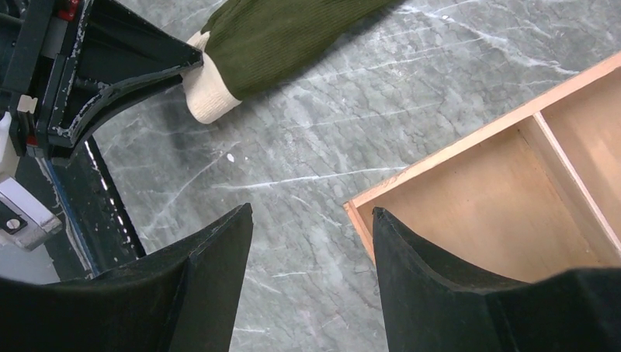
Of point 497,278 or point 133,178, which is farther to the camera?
point 133,178

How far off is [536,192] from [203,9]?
0.291m

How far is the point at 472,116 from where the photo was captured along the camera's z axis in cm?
21.9

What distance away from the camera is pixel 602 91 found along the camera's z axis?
18.9 centimetres

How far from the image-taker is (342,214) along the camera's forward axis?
0.258 meters

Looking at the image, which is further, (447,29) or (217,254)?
(447,29)

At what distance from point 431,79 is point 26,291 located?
23.3cm

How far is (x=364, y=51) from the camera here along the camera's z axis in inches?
9.50

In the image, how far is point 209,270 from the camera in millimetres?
98

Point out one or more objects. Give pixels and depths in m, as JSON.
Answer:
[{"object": "underwear", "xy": [298, 26], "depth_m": 0.236}]

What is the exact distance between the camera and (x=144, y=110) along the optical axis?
320mm

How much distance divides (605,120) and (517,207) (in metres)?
0.070

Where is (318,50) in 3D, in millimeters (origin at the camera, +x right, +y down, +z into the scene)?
(6, -91, 243)

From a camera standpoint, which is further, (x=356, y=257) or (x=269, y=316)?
(x=269, y=316)

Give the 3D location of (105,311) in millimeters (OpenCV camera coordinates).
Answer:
(-32, 21, 53)

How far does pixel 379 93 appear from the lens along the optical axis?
24.0 cm

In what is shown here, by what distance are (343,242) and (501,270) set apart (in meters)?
0.110

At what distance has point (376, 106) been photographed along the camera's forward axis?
0.792ft
